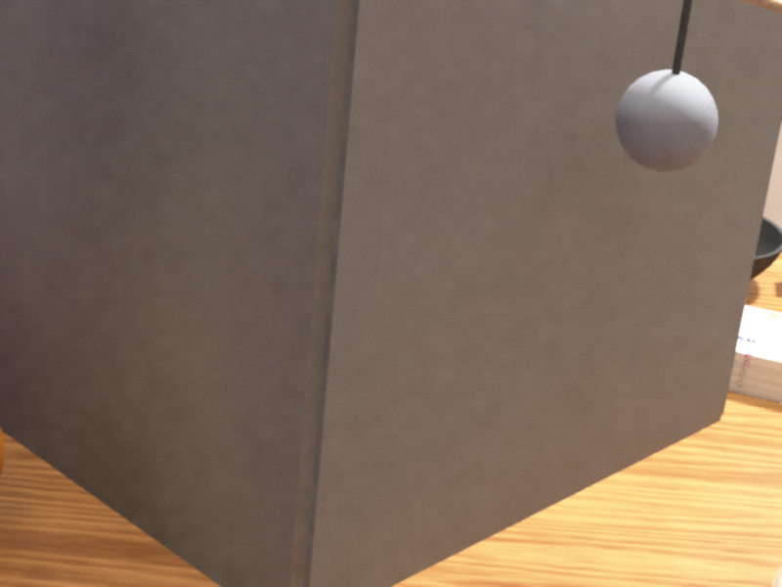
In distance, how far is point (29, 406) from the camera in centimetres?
83.7

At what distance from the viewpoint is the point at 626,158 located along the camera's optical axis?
781 millimetres

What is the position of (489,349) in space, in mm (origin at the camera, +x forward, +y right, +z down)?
(755, 45, 26)

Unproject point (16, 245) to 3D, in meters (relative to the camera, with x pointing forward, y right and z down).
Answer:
(0.810, -0.185, -0.024)

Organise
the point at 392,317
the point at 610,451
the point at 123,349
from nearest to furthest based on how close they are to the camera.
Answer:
the point at 392,317 < the point at 123,349 < the point at 610,451

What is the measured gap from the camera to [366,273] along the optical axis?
0.672 metres

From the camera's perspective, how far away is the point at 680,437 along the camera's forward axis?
92.2cm

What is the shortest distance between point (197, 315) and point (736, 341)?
0.358 m

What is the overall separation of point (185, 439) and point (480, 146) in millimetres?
191

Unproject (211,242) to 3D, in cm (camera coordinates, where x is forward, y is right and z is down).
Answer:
(69.7, -7.6, -2.2)

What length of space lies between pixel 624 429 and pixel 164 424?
0.257m

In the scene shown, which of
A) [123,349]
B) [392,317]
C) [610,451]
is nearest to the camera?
[392,317]

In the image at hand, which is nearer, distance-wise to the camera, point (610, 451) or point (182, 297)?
point (182, 297)

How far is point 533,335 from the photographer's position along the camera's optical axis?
77.7cm

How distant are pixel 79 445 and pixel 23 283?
3.35 inches

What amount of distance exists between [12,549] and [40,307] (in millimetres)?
120

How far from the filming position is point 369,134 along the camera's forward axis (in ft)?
2.110

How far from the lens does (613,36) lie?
0.738m

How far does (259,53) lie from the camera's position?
0.647m

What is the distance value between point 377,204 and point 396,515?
0.162 metres

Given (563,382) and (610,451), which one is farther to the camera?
(610,451)

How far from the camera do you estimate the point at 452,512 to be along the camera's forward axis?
2.561 ft

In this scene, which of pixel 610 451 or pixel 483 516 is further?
pixel 610 451
